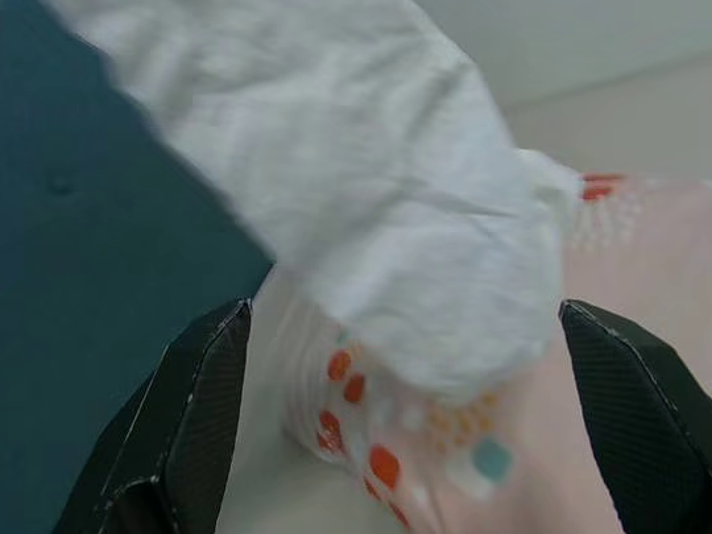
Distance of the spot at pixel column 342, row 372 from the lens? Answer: 49.3 centimetres.
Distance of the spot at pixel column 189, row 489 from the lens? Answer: 7.5 centimetres.
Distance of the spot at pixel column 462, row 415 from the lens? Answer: 35.6 centimetres.
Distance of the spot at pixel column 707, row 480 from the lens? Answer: 6.8 centimetres.
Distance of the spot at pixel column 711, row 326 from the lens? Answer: 30.2 centimetres.
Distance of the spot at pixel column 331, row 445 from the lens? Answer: 46.2 centimetres.
